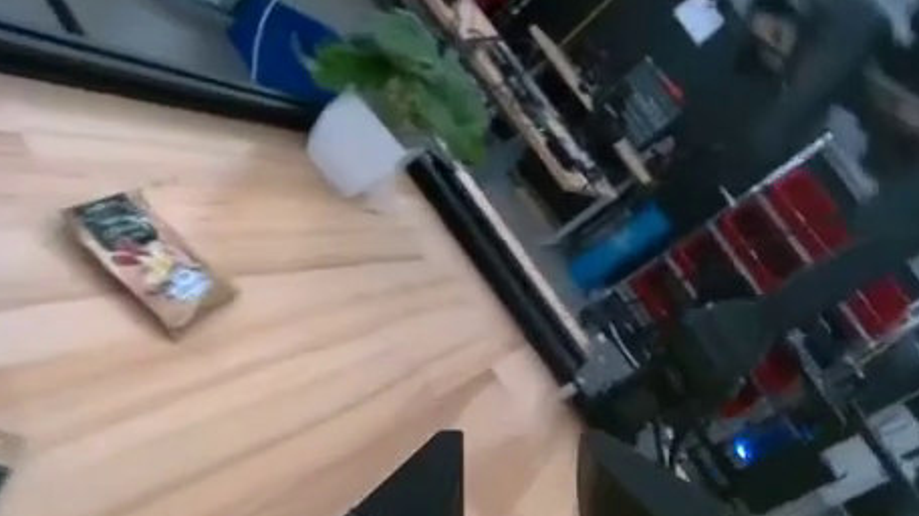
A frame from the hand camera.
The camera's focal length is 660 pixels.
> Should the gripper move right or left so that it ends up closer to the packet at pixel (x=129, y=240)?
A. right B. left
B.
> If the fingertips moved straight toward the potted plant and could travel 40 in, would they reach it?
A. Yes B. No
A.
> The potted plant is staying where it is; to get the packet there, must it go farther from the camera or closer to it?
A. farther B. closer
A.
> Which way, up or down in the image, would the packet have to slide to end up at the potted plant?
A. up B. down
A.
